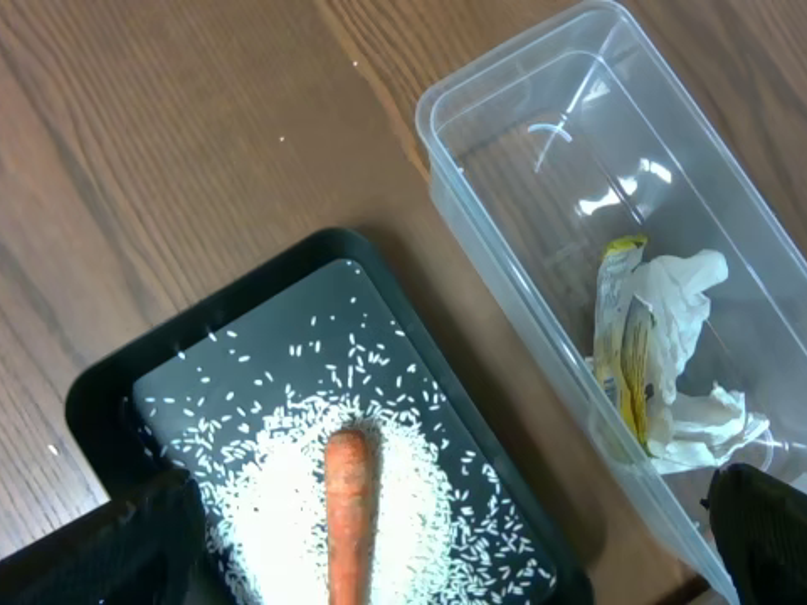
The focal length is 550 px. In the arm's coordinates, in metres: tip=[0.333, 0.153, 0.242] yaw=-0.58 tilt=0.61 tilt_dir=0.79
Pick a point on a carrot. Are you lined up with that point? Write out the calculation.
Carrot: at (350, 473)
Going straight down, the gripper lands at: (394, 413)
Offset right in the picture ≈ -0.025 m
Offset up in the picture ≈ -0.033 m
Picture right, in the arm's axes = (cos(yaw), sin(yaw)) = (cos(-0.58), sin(-0.58)) = (0.836, -0.548)
Picture up, in the arm's axes = (-sin(yaw), cos(yaw)) = (0.548, 0.836)
Move = offset right · picture right + offset up · picture up = -0.025 · (0.836, -0.548) + (-0.033) · (0.548, 0.836) = (-0.039, -0.014) m
New position = tip + move = (0.333, 0.153) + (-0.039, -0.014) = (0.294, 0.139) m
Distance to move = √((-0.039)² + (-0.014)²) = 0.041 m
Lined up (within 0.02 m)? 0.041 ≥ 0.02, so no
